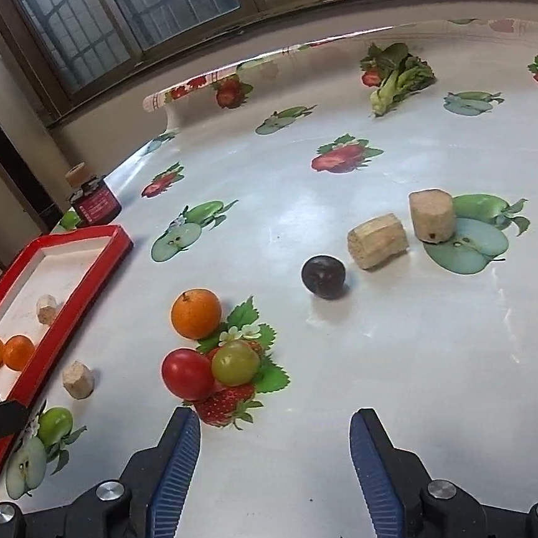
From which side of the photo should a sideways-moving cover start so that the tomato seen at column 187, row 377 stays visible longer than the wooden block seen at column 378, row 239, right or left?
right
Going from the bottom of the image toward the top, which do you get to later: the wooden block seen at column 378, row 239 or the tomato seen at column 187, row 377?
the wooden block
To crop this photo so the tomato seen at column 187, row 377 stays in but the wooden block seen at column 378, row 239 is cut off, which side should I trim from, left or right?
right
